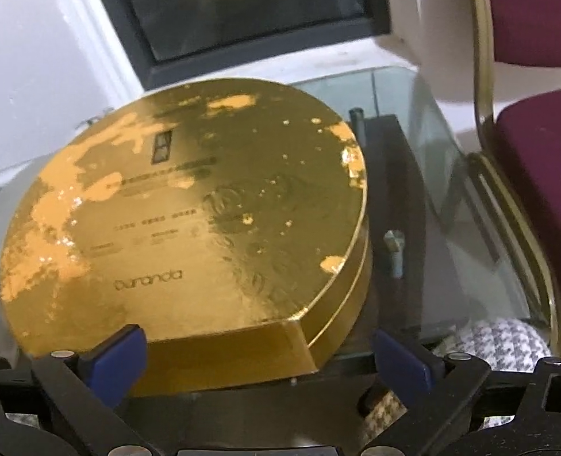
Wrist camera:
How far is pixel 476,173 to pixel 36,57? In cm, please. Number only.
69.7
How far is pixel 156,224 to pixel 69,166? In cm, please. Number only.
15.9
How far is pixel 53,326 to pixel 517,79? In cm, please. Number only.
68.7
